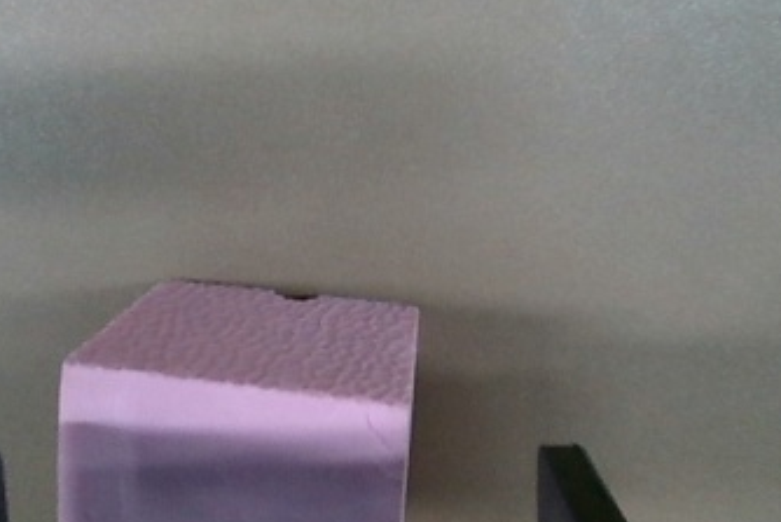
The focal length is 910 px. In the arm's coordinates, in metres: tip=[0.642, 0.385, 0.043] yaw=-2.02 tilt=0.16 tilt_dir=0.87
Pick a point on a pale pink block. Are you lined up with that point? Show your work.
Pale pink block: at (249, 490)
Going straight down, the gripper lands at: (275, 459)
Gap right in the image ≈ 0.000 m
Gap up in the image ≈ 0.003 m
Image right, in the arm's axes = (cos(yaw), sin(yaw)) = (cos(-2.02), sin(-2.02)) = (-0.434, -0.901)
Image up, in the arm's axes = (-sin(yaw), cos(yaw)) = (0.901, -0.434)
Move = gap right · image right + gap up · image up = 0.000 · (-0.434, -0.901) + 0.003 · (0.901, -0.434) = (0.003, -0.001) m
New position = tip + move = (0.642, 0.385) + (0.003, -0.001) = (0.645, 0.384) m
Length of the move = √(0.003² + (-0.001)²) = 0.003 m
Lined up (within 0.02 m)? 0.003 < 0.02, so yes
